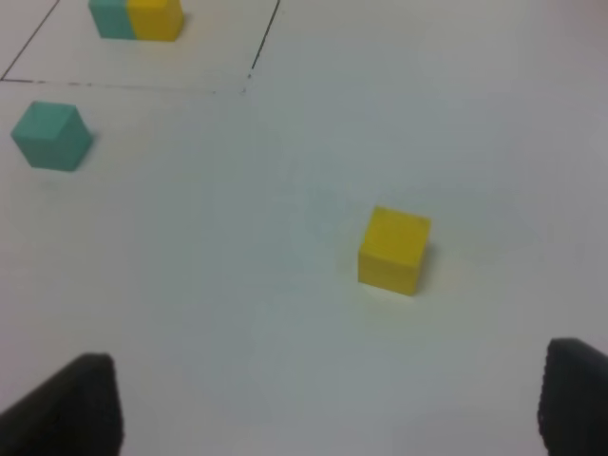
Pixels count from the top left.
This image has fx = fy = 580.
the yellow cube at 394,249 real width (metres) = 0.04
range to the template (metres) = 0.56
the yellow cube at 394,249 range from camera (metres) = 0.37
